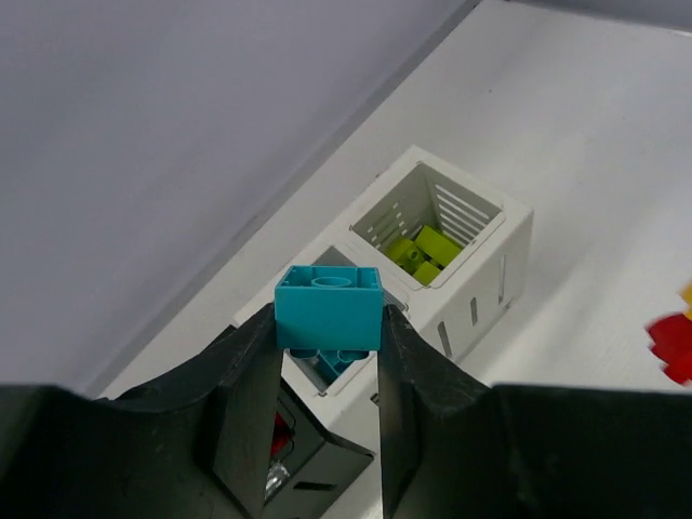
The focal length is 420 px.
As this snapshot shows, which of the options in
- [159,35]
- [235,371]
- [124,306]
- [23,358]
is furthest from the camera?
[124,306]

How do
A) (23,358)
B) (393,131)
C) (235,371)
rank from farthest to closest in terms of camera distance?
(393,131) > (23,358) > (235,371)

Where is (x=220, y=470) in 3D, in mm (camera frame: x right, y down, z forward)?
(-22, 37, 75)

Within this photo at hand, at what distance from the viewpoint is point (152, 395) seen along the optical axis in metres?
0.071

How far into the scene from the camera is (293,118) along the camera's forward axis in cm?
49.8

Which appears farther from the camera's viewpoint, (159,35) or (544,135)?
(544,135)

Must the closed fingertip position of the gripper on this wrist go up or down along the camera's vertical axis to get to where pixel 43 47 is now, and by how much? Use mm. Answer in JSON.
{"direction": "up", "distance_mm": 175}

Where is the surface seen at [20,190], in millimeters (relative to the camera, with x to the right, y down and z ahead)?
(-259, -61, 336)

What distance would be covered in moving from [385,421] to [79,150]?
1.198 feet

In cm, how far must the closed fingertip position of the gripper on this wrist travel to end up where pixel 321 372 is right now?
15.8

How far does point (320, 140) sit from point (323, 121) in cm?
2.3

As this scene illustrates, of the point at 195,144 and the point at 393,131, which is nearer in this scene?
the point at 195,144

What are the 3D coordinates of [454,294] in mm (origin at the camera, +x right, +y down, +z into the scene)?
(69, 17, 257)

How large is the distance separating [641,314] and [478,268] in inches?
7.14

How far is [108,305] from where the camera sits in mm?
448

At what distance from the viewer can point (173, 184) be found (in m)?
0.431

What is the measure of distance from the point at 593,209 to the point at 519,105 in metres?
0.158

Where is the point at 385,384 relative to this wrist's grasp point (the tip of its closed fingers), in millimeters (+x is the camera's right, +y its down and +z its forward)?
(16, 13, -44)

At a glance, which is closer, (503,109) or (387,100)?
(503,109)

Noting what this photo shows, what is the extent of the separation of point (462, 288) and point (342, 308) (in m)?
0.153

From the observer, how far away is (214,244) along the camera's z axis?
508 mm

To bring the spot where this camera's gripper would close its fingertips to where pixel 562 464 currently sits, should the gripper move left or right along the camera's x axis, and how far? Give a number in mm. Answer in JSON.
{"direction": "right", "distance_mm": 22}

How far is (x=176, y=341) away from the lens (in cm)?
45.9

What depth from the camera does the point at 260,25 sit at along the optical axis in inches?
16.13

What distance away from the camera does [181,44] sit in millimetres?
367

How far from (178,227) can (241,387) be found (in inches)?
16.16

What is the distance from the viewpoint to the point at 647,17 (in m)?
0.515
